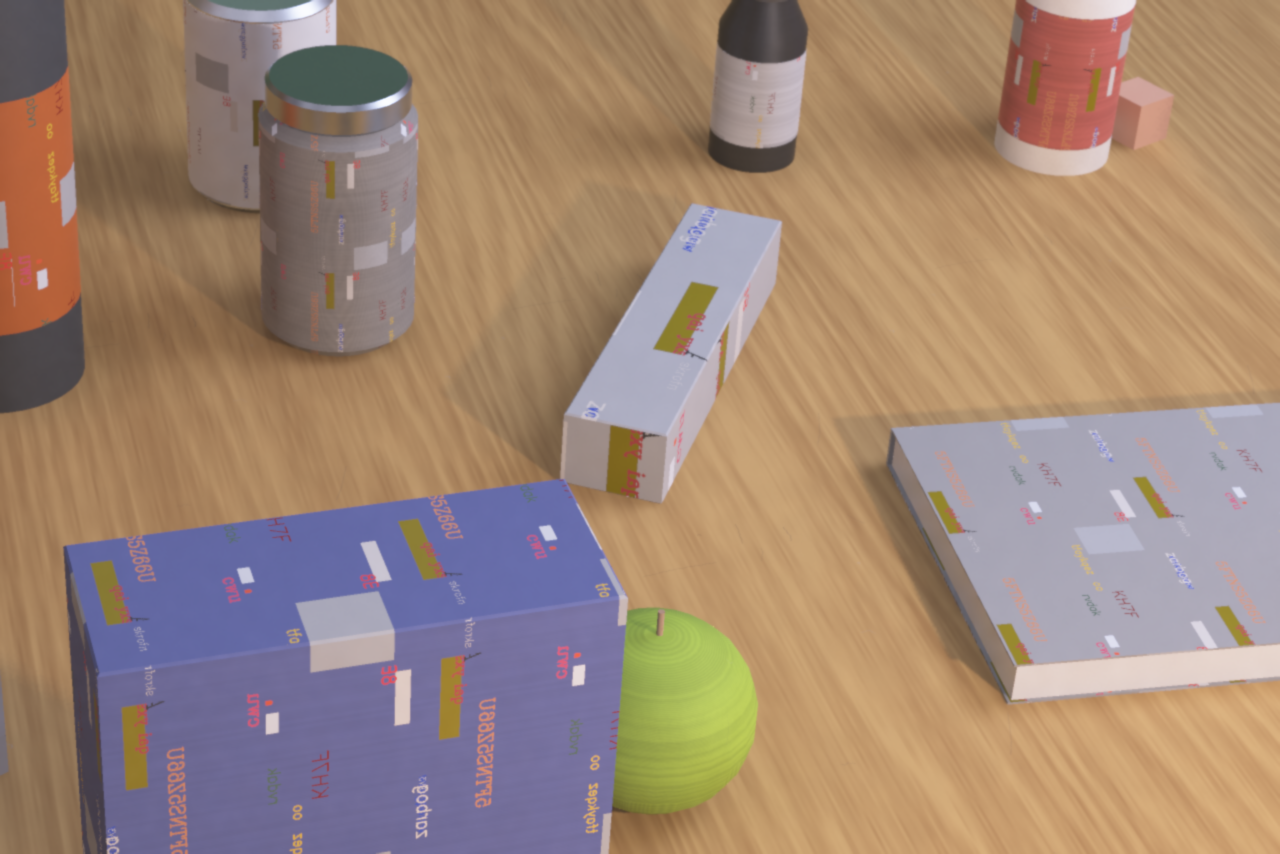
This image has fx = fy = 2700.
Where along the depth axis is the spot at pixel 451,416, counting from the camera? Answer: ~121 centimetres
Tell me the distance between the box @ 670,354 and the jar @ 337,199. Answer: ~16 centimetres
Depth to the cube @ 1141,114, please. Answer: ~146 centimetres
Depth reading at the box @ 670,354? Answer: ~119 centimetres
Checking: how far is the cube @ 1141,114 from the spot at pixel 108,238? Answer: ~55 centimetres
